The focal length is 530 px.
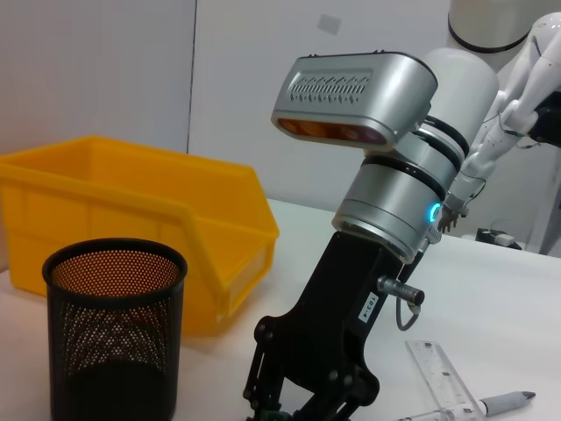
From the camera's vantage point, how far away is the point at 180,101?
794mm

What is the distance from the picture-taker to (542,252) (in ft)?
6.40

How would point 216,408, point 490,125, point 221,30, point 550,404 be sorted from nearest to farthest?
point 216,408 → point 550,404 → point 221,30 → point 490,125

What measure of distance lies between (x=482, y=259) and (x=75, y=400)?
21.01 inches

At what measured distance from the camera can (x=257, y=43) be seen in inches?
30.39

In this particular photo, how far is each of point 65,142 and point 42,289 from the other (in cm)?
14.3

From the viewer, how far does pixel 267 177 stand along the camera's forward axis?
828 millimetres

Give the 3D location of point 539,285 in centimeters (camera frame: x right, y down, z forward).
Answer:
(30.7, 8.4, 62.6)

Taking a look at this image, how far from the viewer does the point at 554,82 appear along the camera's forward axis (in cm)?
169.2

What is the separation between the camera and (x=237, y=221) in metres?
0.53

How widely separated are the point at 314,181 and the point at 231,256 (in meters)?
0.32

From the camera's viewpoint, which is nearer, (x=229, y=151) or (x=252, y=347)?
(x=252, y=347)

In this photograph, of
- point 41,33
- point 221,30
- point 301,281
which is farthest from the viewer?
point 221,30

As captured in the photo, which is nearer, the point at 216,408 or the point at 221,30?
the point at 216,408

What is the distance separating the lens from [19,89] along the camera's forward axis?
1.604 feet

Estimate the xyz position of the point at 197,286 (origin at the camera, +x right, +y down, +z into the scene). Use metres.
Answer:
(-0.060, 0.057, 0.413)

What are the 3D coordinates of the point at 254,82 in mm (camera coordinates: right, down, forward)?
(-30, -194, 790)

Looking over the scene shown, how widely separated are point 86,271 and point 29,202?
12.4cm

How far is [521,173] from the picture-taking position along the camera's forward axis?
2229mm

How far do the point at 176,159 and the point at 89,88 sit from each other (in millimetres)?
145

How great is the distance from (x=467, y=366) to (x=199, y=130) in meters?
0.54

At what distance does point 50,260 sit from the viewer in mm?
318

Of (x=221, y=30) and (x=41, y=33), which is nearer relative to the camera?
(x=41, y=33)
